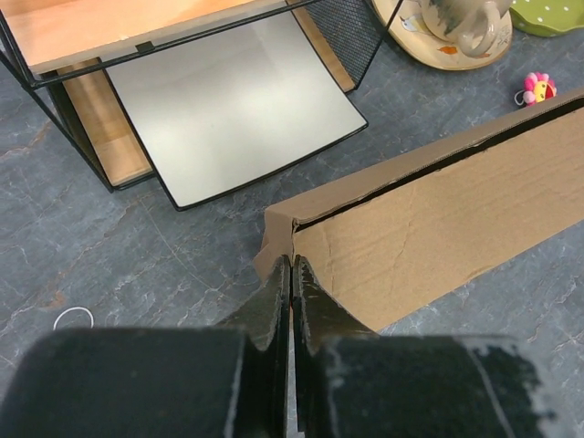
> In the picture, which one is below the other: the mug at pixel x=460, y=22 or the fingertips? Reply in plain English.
The fingertips appear below the mug at pixel x=460, y=22 in the picture.
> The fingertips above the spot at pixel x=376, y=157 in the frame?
No.
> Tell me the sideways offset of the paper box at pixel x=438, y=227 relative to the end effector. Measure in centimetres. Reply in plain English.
Taken left-right from the claw, the paper box at pixel x=438, y=227 is located 7.2 cm right.
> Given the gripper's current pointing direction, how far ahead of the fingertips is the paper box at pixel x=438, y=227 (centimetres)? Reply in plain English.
Ignoring sideways offset, the paper box at pixel x=438, y=227 is ahead of the fingertips along the approach axis by 3.0 cm.
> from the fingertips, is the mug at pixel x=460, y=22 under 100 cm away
Yes
